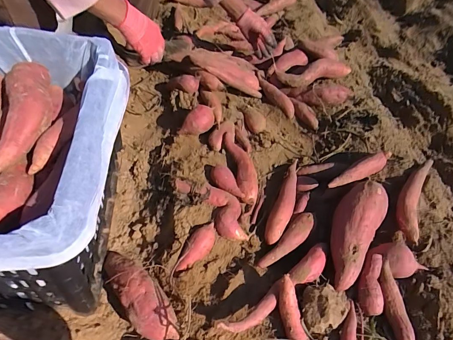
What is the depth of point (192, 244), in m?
0.63
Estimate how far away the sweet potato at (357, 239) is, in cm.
66.2
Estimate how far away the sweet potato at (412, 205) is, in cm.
72.8
